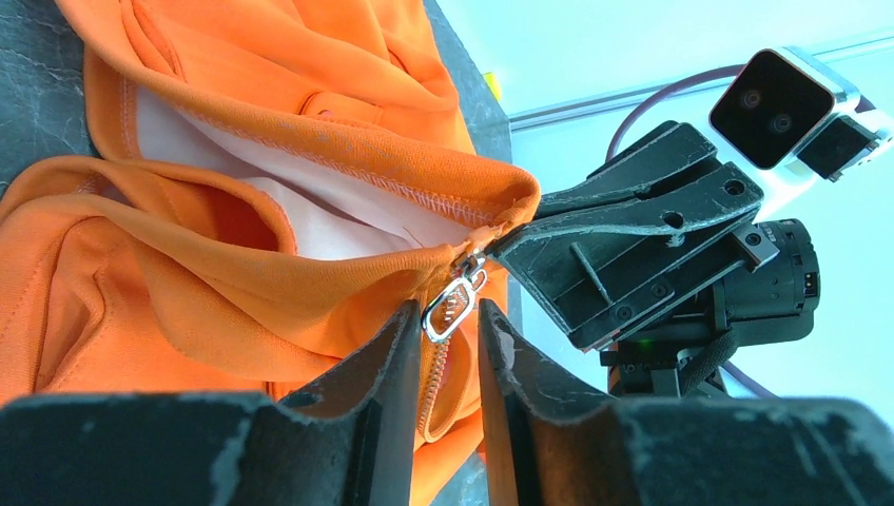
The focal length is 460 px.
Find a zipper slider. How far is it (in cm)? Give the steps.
Pixel: (448, 310)
Endpoints: (428, 337), (484, 262)
Span in the image = √((484 − 428)² + (337 − 262)²) = 94 px
True span ≈ 3.1 cm
Depth = focal length × true span ÷ span in the image = 460 × 3.1 ÷ 94 = 15.2 cm
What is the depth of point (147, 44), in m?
0.19
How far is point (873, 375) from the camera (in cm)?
64.6
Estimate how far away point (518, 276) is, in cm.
16.7
